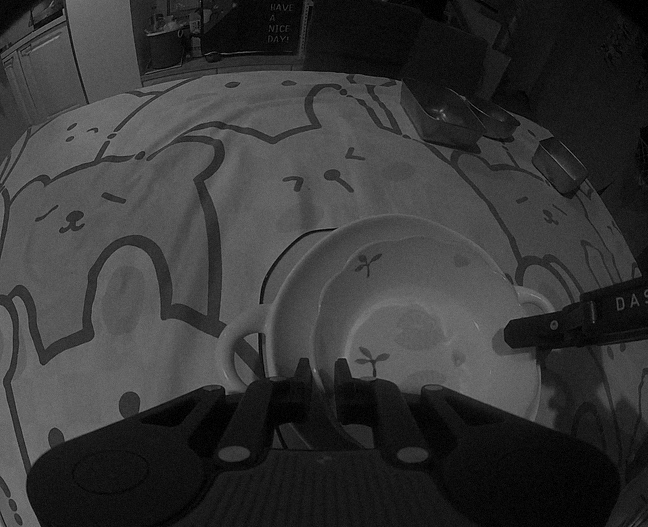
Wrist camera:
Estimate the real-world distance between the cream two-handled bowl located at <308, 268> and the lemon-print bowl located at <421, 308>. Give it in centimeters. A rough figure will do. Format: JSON {"answer_cm": 8}
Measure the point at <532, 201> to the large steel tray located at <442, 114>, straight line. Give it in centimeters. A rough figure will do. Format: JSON {"answer_cm": 21}
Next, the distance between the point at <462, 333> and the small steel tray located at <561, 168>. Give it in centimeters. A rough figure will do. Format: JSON {"answer_cm": 43}
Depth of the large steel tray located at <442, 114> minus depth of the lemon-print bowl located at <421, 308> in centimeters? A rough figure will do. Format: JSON {"answer_cm": 22}
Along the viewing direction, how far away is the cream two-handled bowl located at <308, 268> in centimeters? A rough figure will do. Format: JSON {"answer_cm": 18}
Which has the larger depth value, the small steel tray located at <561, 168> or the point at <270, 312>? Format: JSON {"answer": "small steel tray located at <561, 168>"}
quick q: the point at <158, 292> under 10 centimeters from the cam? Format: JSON {"answer": false}
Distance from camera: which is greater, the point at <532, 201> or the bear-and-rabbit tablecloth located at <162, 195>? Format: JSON {"answer": "point at <532, 201>"}
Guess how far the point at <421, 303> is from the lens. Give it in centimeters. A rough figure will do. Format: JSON {"answer_cm": 20}
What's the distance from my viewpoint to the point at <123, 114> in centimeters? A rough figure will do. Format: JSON {"answer_cm": 33}
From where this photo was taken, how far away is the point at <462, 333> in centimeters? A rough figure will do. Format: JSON {"answer_cm": 20}
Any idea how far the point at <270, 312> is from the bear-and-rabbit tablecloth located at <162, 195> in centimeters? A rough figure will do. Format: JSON {"answer_cm": 20}
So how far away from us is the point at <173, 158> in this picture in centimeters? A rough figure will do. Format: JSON {"answer_cm": 29}
